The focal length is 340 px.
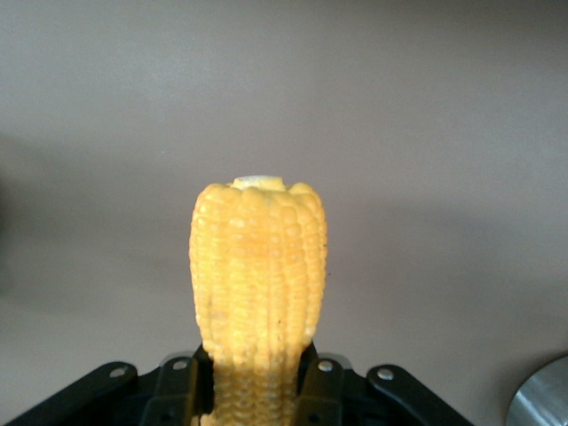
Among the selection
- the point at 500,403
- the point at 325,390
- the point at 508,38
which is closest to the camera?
the point at 325,390

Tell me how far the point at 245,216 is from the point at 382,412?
0.074 m

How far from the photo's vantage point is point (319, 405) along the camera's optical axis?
91mm

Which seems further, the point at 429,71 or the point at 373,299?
the point at 373,299

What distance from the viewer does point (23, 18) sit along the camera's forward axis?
431 millimetres

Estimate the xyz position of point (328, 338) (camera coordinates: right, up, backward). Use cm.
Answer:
(6.2, -18.0, -49.6)

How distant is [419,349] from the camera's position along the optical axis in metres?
0.486

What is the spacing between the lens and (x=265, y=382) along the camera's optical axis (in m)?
0.124

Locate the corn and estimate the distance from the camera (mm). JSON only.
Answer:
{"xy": [259, 284], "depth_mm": 116}

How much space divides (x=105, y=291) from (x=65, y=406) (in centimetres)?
47.4

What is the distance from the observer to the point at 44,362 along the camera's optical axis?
560 mm

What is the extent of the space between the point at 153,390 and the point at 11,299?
58.9 cm

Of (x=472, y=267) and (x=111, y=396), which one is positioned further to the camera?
(x=472, y=267)

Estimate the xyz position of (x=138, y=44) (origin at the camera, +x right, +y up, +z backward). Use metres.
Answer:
(-0.184, 0.211, -0.424)

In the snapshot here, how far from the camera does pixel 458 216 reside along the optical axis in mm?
435

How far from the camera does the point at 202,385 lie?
4.90 inches

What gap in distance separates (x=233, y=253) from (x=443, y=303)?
0.435 metres

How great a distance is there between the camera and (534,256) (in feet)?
1.437
